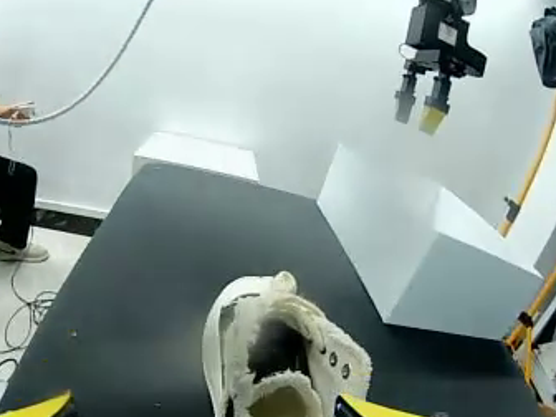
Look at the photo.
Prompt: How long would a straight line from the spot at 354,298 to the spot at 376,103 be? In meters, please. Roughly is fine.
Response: Roughly 1.33 meters.

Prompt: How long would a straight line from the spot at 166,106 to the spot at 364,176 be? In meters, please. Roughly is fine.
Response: Roughly 1.18 meters.

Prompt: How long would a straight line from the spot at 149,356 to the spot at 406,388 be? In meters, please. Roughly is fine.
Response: Roughly 0.27 meters.

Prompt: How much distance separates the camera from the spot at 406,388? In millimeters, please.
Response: I'd say 329 millimeters.

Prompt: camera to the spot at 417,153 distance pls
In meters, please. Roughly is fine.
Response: Somewhere near 1.68 meters.

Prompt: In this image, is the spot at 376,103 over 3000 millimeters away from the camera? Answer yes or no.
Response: no

